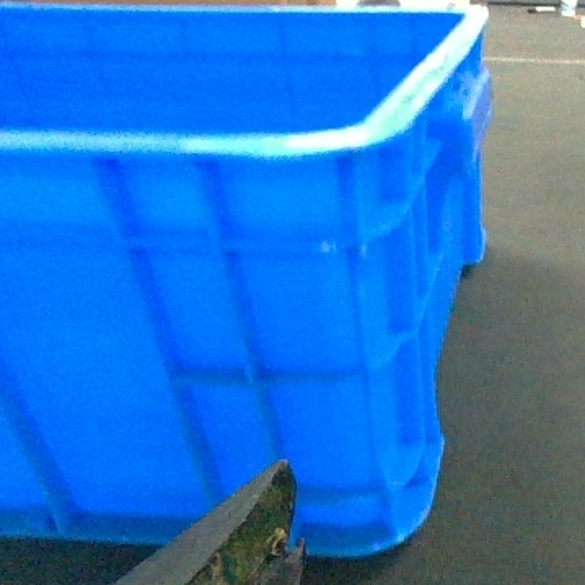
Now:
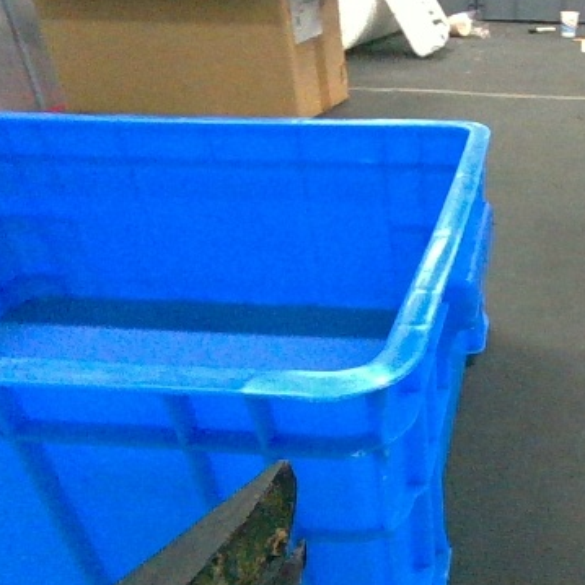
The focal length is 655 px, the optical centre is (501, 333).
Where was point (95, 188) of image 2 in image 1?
[59, 86]
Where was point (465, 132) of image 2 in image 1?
[459, 17]
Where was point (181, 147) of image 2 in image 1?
[152, 37]
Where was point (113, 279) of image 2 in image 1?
hidden
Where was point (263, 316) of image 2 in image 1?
hidden
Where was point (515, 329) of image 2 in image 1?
[515, 247]
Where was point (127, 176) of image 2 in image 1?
[94, 72]
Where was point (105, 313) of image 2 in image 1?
hidden
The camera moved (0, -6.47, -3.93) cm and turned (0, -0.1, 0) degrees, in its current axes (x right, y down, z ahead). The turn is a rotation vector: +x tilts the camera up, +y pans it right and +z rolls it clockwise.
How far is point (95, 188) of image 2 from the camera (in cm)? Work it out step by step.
Same point in image 1: (59, 86)
Lens distortion: small
With the camera's turn undone = (59, 86) rotated by (0, 0.1, 0) degrees = (61, 86)
Parallax in y = 86 - 188 = -102 px
Pixels from centre = 86 - 333 = -247 px
Depth = (focal length * move down - pixels from centre * move ahead) / parallax = (655 * (-6.47) - (-247) * (-3.93)) / (-102) = (-4237.85 - 970.71) / (-102) = -5208.56 / (-102) = 51.1 cm
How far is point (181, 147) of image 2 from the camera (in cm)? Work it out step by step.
Same point in image 1: (152, 37)
Lens distortion: small
With the camera's turn undone = (152, 37) rotated by (0, 0.1, 0) degrees = (153, 37)
Parallax in y = 37 - 147 = -110 px
Pixels from centre = 37 - 333 = -296 px
Depth = (focal length * move down - pixels from centre * move ahead) / parallax = (655 * (-6.47) - (-296) * (-3.93)) / (-110) = (-4237.85 - 1163.28) / (-110) = -5401.13 / (-110) = 49.1 cm
